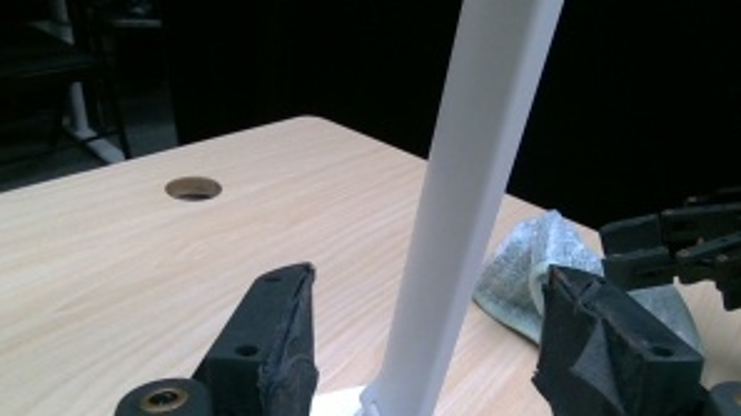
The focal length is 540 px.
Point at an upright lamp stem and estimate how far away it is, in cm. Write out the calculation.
Pixel: (455, 217)
Edge pixels: (414, 221), (488, 243)
Apparent size = √((488 - 414)² + (243 - 221)²) = 77 px
True size ≈ 2.9 cm
Depth = focal length · true size / apparent size = 540 · 2.9 / 77 = 20.3 cm
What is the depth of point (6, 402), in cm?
27.8
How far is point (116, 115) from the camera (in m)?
1.538
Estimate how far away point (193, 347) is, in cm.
33.0
